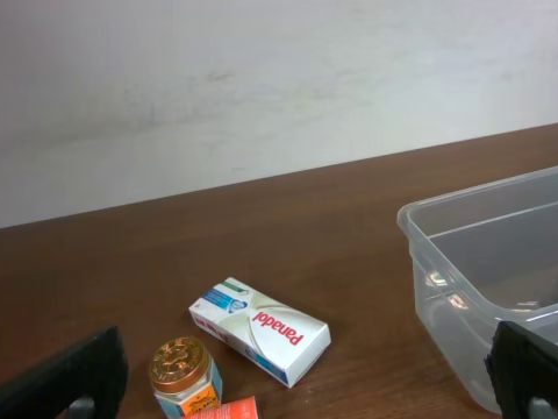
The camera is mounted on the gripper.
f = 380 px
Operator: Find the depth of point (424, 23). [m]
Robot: ~0.536 meters
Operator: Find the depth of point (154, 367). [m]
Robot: ~0.259 meters
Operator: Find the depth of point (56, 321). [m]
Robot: ~0.404 meters
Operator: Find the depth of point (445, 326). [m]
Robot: ~0.260 meters
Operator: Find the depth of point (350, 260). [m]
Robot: ~0.400 meters
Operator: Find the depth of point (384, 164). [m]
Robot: ~0.594 meters
